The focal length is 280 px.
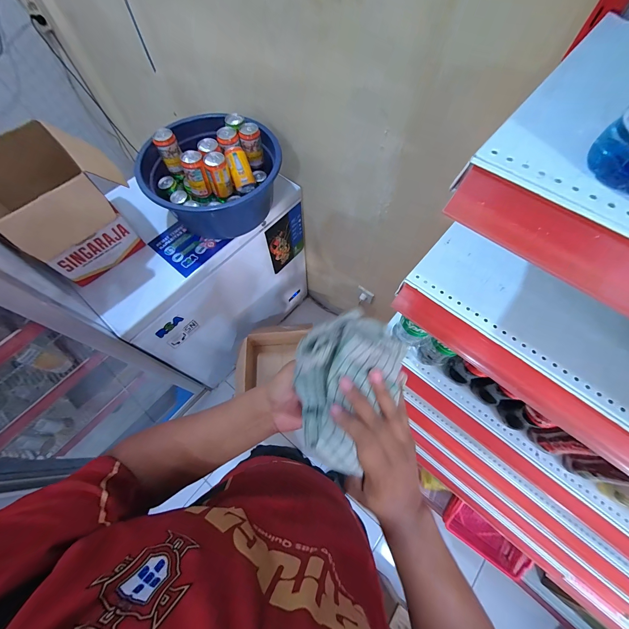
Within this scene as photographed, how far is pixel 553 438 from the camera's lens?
1.545ft

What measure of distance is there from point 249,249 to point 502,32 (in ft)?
3.000

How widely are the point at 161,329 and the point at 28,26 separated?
1.724m

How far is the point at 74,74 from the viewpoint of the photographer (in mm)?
1592

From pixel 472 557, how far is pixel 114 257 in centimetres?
188.2

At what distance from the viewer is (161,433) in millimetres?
375

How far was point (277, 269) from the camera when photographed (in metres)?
1.310

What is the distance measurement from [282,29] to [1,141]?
799 millimetres

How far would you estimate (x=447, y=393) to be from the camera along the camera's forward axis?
560 mm

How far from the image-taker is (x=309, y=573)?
29.2 centimetres

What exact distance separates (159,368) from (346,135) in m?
1.104

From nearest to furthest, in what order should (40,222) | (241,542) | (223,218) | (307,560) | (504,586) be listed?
(241,542) < (307,560) < (40,222) < (223,218) < (504,586)

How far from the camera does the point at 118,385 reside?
3.531ft

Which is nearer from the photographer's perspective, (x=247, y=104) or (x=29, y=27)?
(x=247, y=104)

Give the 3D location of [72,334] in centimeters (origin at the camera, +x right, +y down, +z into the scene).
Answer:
(-65.2, 5.3, 76.0)

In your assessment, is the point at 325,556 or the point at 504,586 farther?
the point at 504,586

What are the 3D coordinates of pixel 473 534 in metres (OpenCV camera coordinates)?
(0.665, 0.918, 1.178)

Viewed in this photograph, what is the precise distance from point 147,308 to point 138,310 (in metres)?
0.029

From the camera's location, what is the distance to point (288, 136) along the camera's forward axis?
3.135 feet

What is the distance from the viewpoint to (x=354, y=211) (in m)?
1.014

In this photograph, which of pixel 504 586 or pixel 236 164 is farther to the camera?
pixel 504 586

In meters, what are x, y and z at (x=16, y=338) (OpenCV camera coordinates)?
(-0.725, 0.058, 0.686)

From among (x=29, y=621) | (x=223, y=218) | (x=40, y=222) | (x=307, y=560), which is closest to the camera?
(x=29, y=621)
